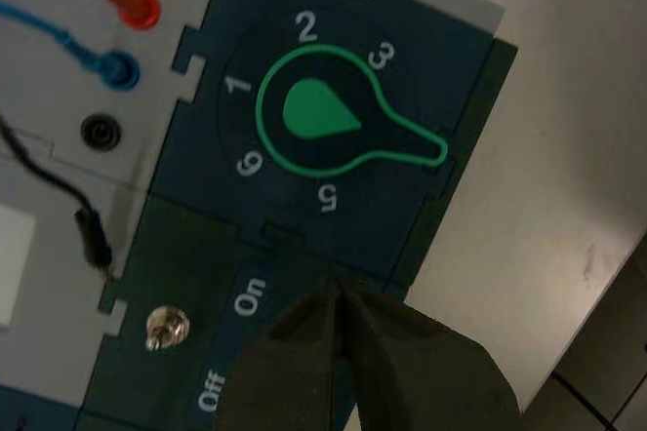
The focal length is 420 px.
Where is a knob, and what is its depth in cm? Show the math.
Position in the image: (318, 111)
Edges: (297, 174), (381, 90)
Apparent size = sqrt((381 - 297)**2 + (174 - 90)**2) = 119 px
True size ~ 3.8 cm
Depth = focal length * true size / apparent size = 420 * 3.8 / 119 = 13.4 cm
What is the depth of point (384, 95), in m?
0.155
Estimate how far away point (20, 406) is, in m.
0.178
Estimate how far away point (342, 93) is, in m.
0.137
